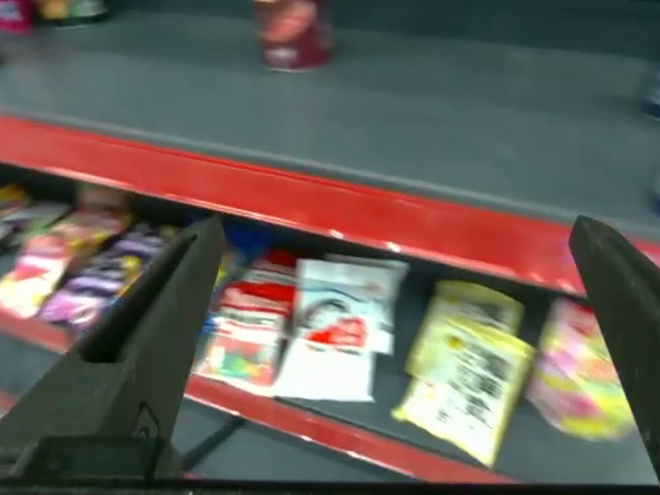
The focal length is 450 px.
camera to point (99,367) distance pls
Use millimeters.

roughly 79 millimeters

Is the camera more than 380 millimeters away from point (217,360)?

yes

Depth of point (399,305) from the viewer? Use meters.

roughly 0.743 meters

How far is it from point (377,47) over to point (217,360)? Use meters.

roughly 0.480 meters

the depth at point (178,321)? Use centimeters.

roughly 9.8 centimeters

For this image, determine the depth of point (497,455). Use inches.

roughly 22.3 inches

